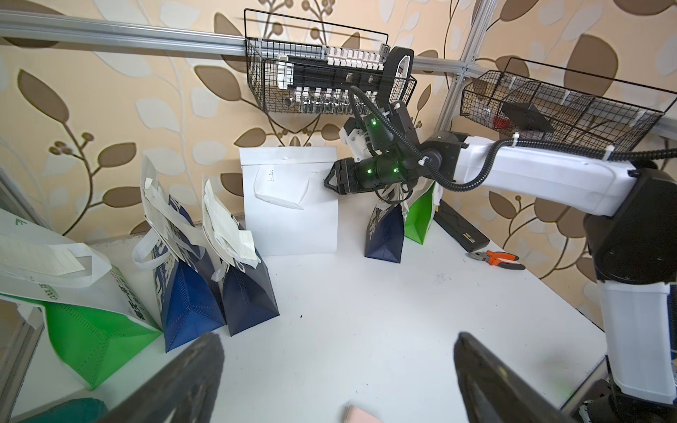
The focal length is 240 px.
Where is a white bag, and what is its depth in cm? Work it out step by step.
Pixel: (290, 204)
Edges: (287, 147), (292, 254)
Size in pixels = sqrt((292 - 287)^2 + (254 - 147)^2) = 107 px
Actual size: about 25.4 cm
Distance from the camera = focal length * actual size / size in pixels = 240 * 25.4 / 107 = 57.0 cm
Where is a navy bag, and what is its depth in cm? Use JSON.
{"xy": [386, 222], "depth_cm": 59.7}
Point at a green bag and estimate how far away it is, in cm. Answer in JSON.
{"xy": [421, 210], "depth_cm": 68.8}
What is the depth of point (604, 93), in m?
0.550
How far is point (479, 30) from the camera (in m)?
0.756
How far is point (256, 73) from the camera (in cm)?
50.1
